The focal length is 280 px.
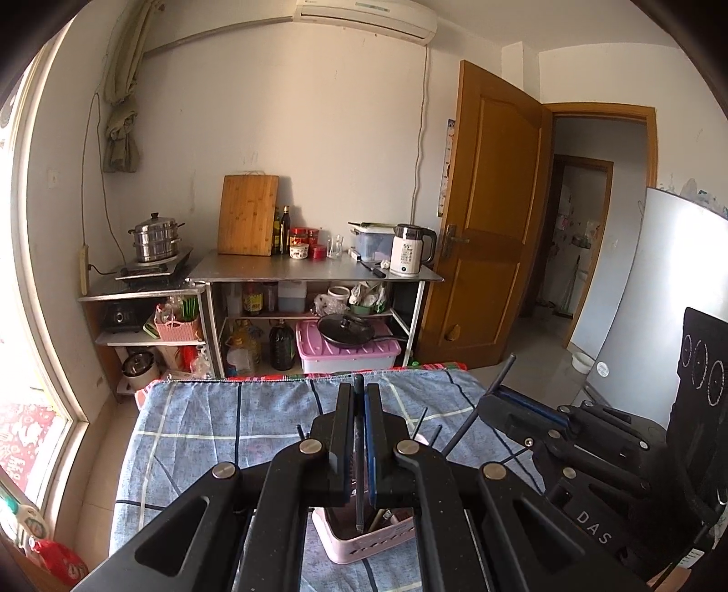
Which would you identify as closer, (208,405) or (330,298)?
(208,405)

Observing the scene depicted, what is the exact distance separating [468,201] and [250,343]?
4.745 ft

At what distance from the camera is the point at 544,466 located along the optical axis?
0.095 metres

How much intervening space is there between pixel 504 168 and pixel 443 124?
0.498 metres

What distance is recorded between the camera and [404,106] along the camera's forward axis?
130.8 centimetres

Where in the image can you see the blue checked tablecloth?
(204, 437)

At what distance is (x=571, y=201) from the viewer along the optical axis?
2.563 meters

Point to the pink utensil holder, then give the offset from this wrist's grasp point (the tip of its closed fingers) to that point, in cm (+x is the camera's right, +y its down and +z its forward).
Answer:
(364, 542), offset (0.4, 21.5, 11.0)

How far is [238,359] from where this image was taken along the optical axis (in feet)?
4.754

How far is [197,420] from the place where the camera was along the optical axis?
1.464 ft

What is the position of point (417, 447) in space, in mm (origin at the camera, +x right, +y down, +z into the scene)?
(18, 40, 79)

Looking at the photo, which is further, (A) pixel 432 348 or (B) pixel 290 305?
(A) pixel 432 348

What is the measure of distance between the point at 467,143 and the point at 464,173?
0.168 metres

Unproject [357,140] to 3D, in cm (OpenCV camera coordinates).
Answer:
(-2.0, -101.1, 135.5)

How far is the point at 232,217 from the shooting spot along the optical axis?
1322 mm

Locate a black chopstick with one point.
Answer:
[360,496]

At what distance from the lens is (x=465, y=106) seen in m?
1.060

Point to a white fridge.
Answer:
(659,291)

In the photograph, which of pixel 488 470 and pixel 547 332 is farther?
pixel 547 332

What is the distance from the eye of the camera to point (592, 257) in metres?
2.010

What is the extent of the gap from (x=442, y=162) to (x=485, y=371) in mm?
1480

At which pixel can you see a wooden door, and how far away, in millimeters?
(492, 218), 1400 millimeters
